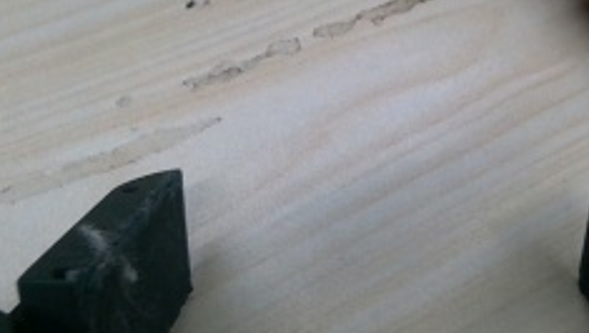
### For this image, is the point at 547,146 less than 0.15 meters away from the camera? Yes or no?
yes

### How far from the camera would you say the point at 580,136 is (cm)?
11.4 centimeters

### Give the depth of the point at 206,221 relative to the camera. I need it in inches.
4.4 inches

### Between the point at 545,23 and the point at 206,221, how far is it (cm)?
9.3 centimeters

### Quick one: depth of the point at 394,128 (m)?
0.118 meters

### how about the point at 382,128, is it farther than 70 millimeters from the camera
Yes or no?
yes

